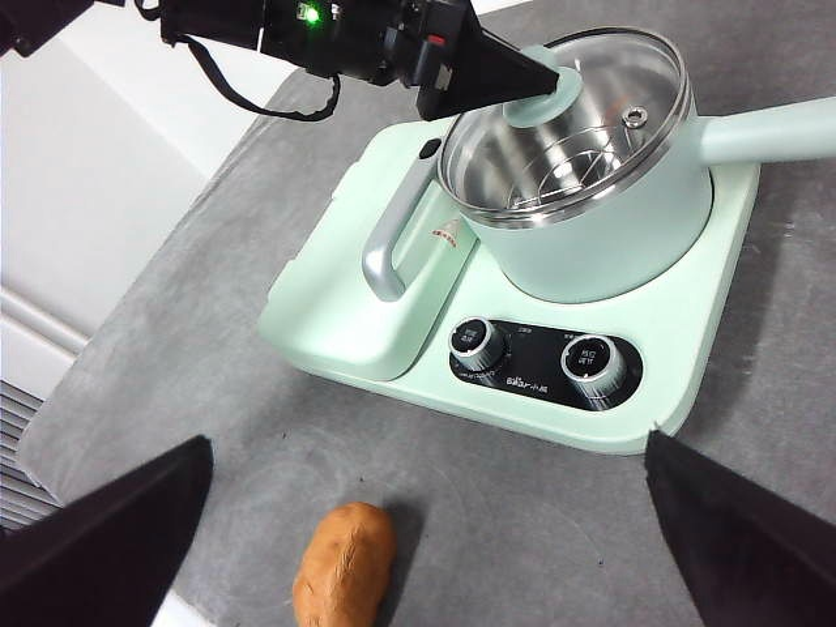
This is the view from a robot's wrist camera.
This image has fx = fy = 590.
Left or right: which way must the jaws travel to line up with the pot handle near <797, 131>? Right, I think.
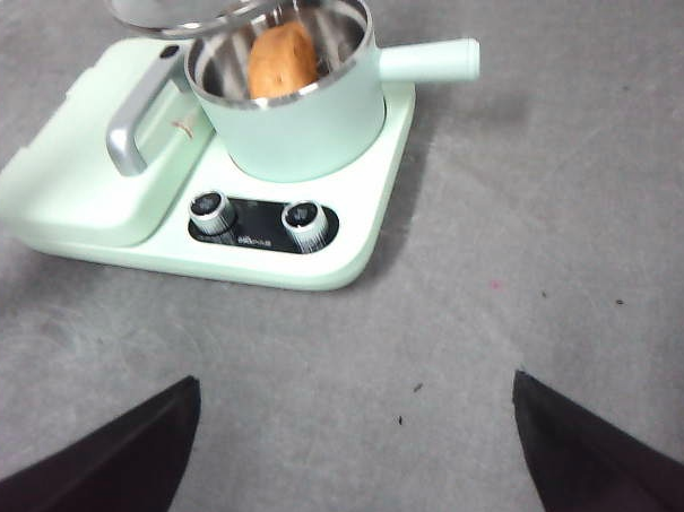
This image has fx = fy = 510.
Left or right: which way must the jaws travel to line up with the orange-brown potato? Left, I think.
